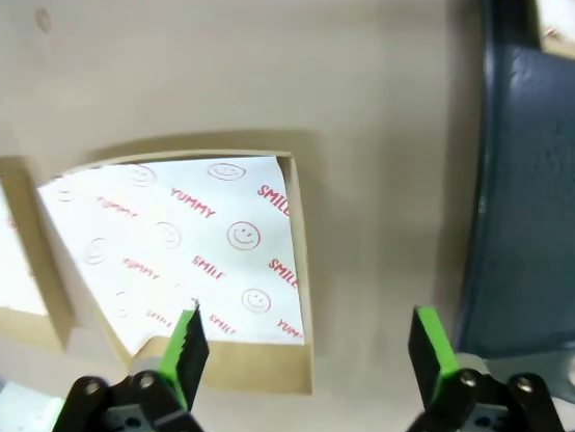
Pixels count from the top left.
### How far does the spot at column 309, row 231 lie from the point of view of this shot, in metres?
0.194 metres.

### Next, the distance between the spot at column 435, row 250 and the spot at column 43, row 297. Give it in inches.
I'd say 10.1 inches.

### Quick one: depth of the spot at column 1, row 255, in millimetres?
It's about 249 millimetres away.

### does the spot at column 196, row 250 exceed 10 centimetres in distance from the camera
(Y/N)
Y.

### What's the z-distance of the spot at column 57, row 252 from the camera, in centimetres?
Close to 23.4 centimetres.

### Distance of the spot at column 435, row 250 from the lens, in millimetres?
It's roughly 187 millimetres from the lens.

